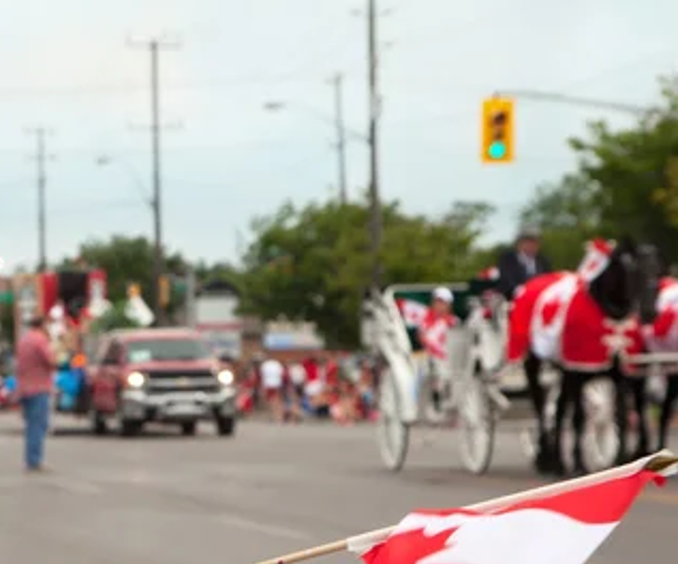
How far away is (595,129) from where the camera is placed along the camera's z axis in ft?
245

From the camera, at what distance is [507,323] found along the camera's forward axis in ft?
69.9

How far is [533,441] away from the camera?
2281 centimetres

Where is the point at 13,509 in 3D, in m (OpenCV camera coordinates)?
(-2.87, 2.01, 17.69)

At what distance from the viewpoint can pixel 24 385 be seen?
23.9 meters

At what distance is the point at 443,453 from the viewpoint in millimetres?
27197

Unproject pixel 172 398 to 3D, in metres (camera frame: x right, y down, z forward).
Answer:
(-2.95, 2.06, 35.69)

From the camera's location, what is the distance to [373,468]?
916 inches

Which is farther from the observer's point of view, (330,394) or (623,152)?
(623,152)

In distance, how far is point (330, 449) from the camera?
28860 mm

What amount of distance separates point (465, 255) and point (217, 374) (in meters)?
44.8

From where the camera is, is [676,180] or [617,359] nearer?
[617,359]

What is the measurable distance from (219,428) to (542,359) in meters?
15.8

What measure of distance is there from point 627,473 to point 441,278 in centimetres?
7060

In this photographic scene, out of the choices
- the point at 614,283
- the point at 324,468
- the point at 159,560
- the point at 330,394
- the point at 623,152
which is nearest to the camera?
the point at 159,560

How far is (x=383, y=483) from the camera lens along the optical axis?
2028 cm

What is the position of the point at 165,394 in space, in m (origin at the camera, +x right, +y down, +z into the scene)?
(-3.07, 1.99, 35.72)

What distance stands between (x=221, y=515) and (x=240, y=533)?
63.4 inches

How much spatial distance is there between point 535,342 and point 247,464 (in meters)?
5.53

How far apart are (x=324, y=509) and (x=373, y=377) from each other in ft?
105

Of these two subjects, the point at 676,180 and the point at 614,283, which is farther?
the point at 676,180

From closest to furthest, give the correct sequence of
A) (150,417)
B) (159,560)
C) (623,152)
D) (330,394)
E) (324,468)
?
(159,560)
(324,468)
(150,417)
(330,394)
(623,152)

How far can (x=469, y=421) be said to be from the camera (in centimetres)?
2173
